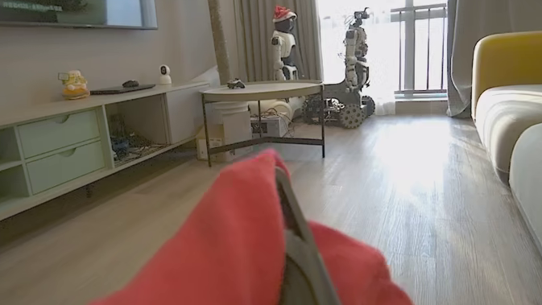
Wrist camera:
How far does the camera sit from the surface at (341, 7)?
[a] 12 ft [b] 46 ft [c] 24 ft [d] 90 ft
[a] 12 ft

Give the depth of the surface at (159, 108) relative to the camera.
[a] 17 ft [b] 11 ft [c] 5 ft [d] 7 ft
[d] 7 ft

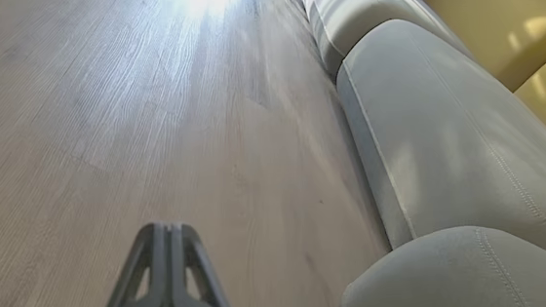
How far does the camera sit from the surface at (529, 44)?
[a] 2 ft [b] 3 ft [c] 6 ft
[c] 6 ft

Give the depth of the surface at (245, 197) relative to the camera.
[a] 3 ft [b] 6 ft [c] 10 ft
[a] 3 ft

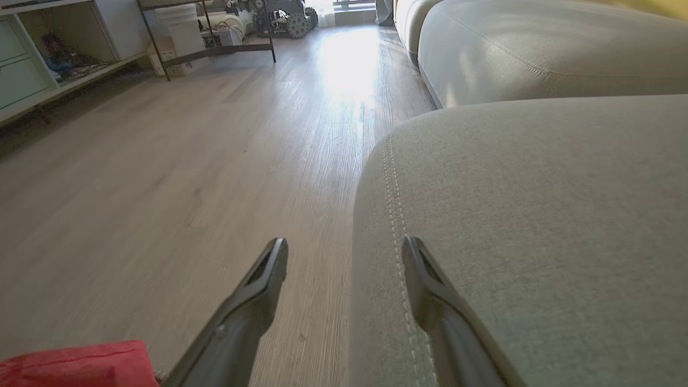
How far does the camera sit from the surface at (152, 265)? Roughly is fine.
2 ft.

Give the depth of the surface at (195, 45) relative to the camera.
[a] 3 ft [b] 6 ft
[b] 6 ft

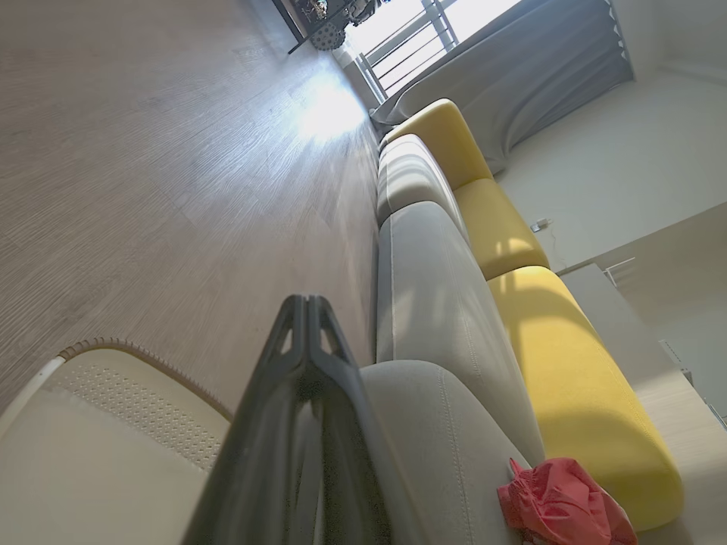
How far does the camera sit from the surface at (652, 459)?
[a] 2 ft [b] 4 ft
[b] 4 ft

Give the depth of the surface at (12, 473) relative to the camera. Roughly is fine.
1 ft.

